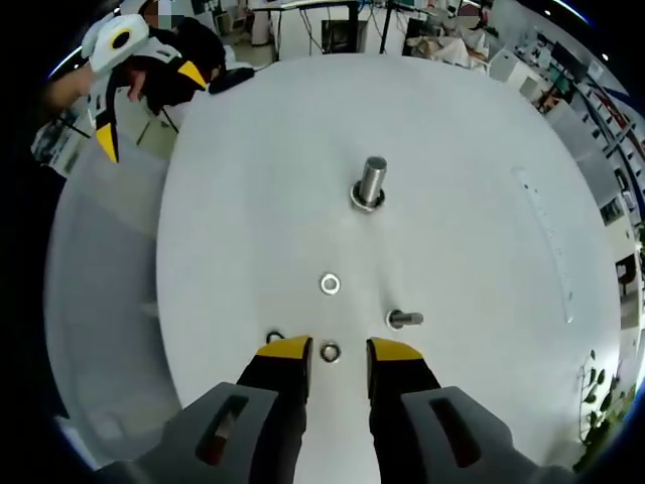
How far back from the lens is the small bolt near (403, 320), in cm? Leave out the unit.
=> 16.1
How far back from the lens is pixel (406, 253), in cm? Leave out the unit.
=> 20.9
How far back from the lens is pixel (352, 341), in cm? Leave out the unit.
=> 18.1
